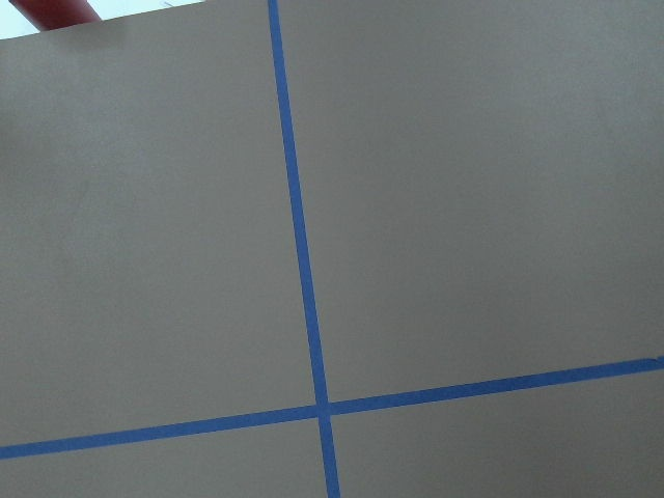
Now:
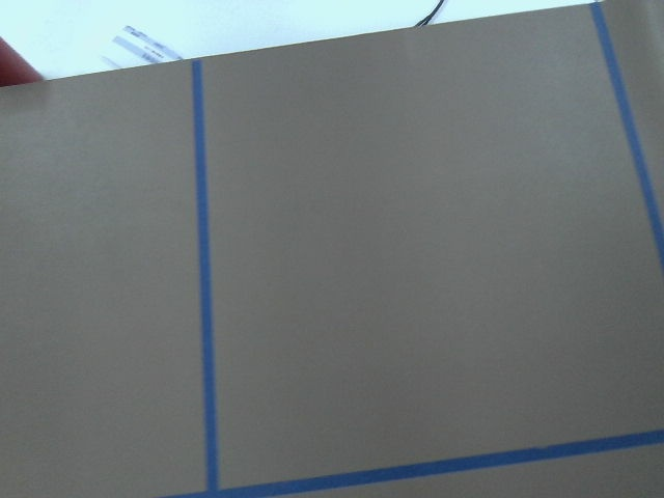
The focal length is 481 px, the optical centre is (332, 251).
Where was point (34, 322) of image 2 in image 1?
[466, 192]
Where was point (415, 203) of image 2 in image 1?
out of view
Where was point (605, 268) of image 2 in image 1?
out of view
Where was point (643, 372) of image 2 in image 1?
out of view
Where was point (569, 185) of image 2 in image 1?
out of view
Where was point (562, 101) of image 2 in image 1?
out of view
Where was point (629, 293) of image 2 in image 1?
out of view
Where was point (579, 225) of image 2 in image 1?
out of view
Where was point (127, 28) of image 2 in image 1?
out of view
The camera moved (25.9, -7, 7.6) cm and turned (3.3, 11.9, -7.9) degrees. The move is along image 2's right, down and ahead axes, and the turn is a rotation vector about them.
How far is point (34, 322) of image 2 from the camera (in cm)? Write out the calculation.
Match in image 1: (466, 192)
Lens distortion: small
Corrected for the turn = (466, 192) rotated by (-3.3, -11.9, 7.9) degrees = (367, 233)
Parallax in x = 367 - 34 = 333 px
Pixels from centre = 367 - 332 = 35 px
Depth = (focal length * move right - pixels from centre * move ahead) / parallax = (481 * 25.9 - 35 * 7.6) / 333 = (12457.9 - 266) / 333 = 12191.9 / 333 = 36.6 cm
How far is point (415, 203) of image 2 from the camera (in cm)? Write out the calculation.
Match in image 1: out of view, so can't triangulate
Estimated depth ≈ 43.9 cm
